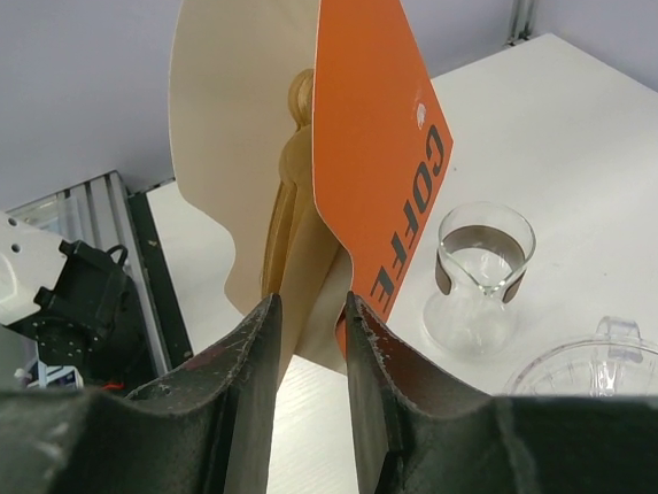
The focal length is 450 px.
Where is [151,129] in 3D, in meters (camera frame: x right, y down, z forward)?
(-0.258, -0.170, 0.645)

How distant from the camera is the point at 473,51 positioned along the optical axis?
802 mm

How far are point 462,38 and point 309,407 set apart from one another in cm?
67.0

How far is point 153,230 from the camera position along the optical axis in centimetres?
59.0

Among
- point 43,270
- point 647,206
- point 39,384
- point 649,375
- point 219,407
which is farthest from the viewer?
point 647,206

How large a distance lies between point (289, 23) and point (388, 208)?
0.081 m

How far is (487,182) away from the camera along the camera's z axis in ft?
1.853

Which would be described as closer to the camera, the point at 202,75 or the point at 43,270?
the point at 202,75

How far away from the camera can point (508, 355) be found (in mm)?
427

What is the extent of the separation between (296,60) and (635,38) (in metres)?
0.676

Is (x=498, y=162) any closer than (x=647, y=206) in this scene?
No

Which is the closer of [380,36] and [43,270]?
[380,36]

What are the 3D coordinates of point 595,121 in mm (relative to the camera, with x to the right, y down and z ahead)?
(363, -171, 609)

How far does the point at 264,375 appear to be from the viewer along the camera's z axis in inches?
3.96

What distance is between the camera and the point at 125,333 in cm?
43.4

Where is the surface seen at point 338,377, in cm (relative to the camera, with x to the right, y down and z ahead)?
(0.9, 12.5, 43.3)

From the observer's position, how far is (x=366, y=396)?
0.290ft

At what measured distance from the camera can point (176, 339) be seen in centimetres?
48.6

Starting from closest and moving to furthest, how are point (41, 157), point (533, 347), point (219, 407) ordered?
point (219, 407) < point (533, 347) < point (41, 157)

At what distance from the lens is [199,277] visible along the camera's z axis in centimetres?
52.6

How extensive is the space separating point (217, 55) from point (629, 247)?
488 mm

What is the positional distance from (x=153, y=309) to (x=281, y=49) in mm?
405

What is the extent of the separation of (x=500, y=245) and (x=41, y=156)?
0.593m
